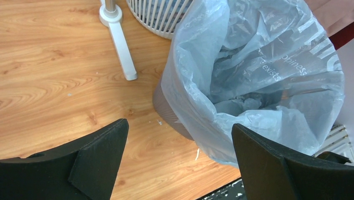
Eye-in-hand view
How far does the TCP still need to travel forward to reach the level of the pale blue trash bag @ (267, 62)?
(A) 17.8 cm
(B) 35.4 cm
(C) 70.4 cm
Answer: A
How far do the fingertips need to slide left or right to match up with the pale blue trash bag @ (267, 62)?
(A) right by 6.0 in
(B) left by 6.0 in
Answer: A
